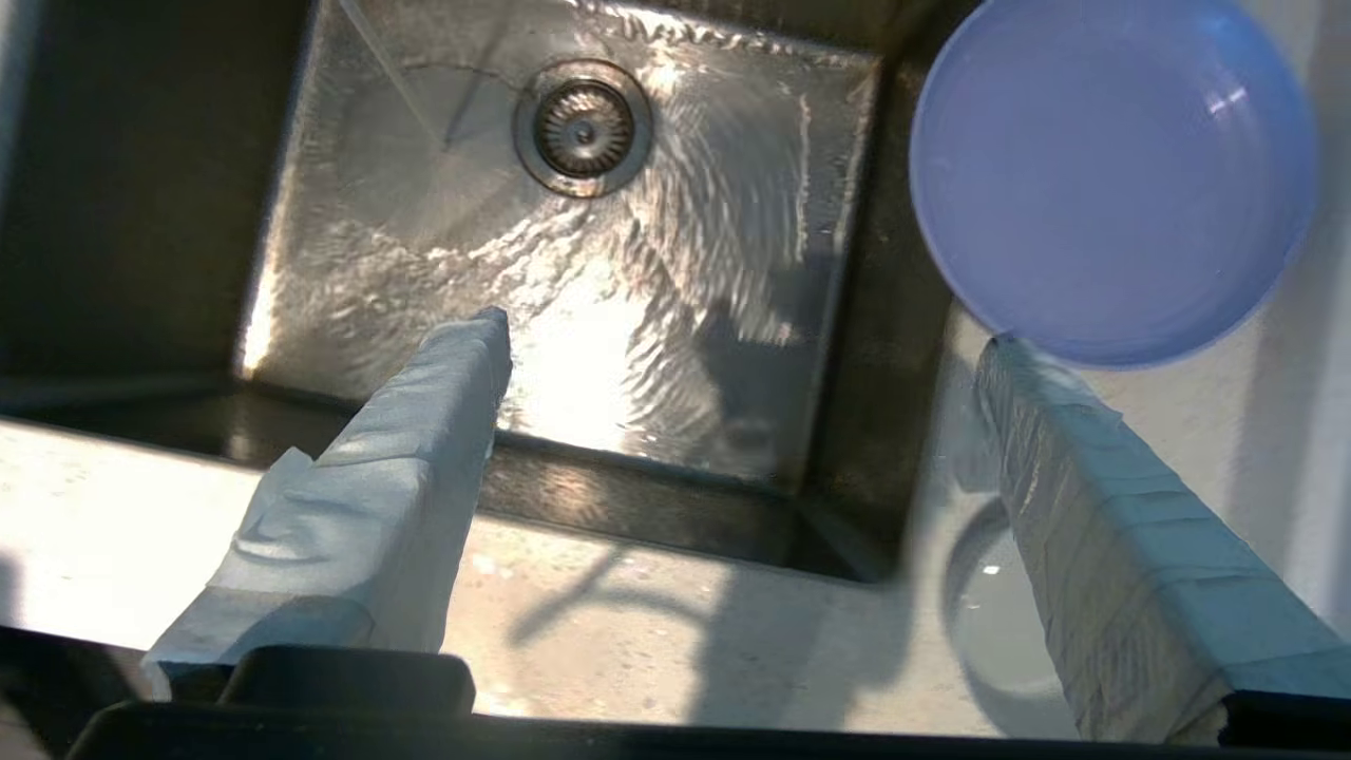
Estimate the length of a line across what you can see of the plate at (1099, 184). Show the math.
Real span ≈ 20.0 cm
Endpoints: (910, 184), (1317, 184)
Span in the image = 1317 − 910 = 407 px
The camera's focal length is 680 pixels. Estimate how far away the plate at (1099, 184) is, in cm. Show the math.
Distance = focal length × real span ÷ span in the image = 680 × 20.0 ÷ 407 = 33.4 cm
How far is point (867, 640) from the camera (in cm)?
34.9
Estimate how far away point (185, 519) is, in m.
0.343
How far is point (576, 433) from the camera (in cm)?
58.2
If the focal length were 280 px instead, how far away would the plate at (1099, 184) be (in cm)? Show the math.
Distance = focal length × real span ÷ span in the image = 280 × 20.0 ÷ 407 = 13.8 cm
